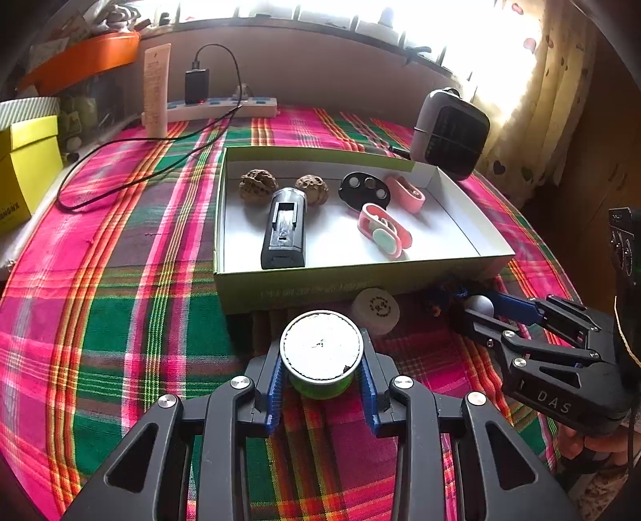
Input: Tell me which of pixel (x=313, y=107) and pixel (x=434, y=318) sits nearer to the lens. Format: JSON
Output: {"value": "pixel (x=434, y=318)"}
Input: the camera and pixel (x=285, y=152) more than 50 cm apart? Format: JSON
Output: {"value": false}
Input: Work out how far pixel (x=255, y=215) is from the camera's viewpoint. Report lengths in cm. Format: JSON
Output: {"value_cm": 18.4}
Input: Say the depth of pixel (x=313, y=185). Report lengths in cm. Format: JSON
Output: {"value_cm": 18.6}
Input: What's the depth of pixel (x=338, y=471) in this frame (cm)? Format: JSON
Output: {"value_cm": 8.8}
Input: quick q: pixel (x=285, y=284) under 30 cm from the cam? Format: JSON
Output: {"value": true}
